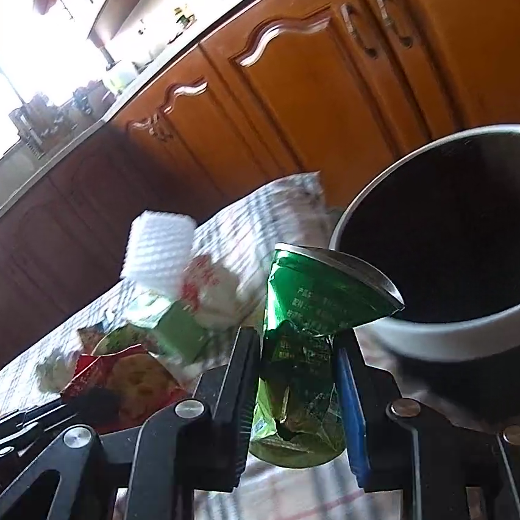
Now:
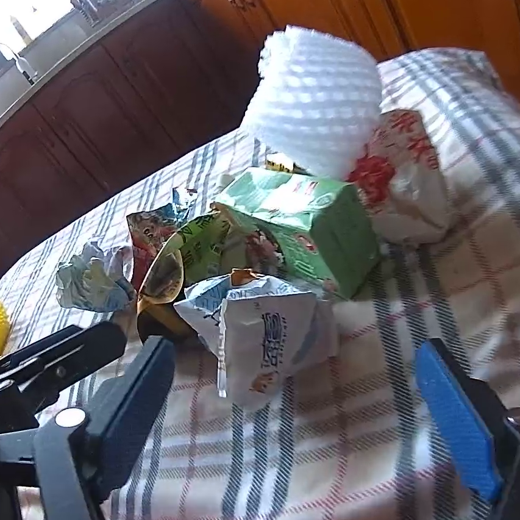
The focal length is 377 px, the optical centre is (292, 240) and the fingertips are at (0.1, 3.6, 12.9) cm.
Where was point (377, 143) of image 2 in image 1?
[189, 276]
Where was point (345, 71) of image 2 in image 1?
[170, 239]
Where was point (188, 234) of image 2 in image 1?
[112, 339]
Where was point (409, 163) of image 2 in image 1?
[204, 285]
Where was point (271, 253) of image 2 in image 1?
[154, 343]
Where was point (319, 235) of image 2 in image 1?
[162, 331]
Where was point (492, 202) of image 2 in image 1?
[261, 298]
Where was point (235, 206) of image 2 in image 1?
[131, 319]
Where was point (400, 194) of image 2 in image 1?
[202, 303]
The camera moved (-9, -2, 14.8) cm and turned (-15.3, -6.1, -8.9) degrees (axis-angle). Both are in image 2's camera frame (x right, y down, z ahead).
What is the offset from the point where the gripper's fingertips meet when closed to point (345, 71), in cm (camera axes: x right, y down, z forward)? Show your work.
In image 1: (170, 239)
Lens distortion: too large to triangulate
Estimated depth: about 16.1 cm
Right of the camera: about 2.4 cm
Down from the camera: about -7.8 cm
Offset = (right, down, depth) - fingertips = (2.4, -7.8, 16.1) - (0.1, 3.6, 12.9) = (2.3, -11.4, 3.2) cm
Between the fingers? no
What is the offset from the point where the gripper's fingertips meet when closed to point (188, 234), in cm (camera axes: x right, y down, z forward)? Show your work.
In image 1: (112, 339)
Lens distortion: too large to triangulate
Estimated depth: about 23.0 cm
Right of the camera: about -6.5 cm
Down from the camera: about -0.4 cm
Offset = (right, down, depth) - fingertips = (-6.5, -0.4, 23.0) - (0.1, 3.6, 12.9) = (-6.6, -4.0, 10.1) cm
Between the fingers? no
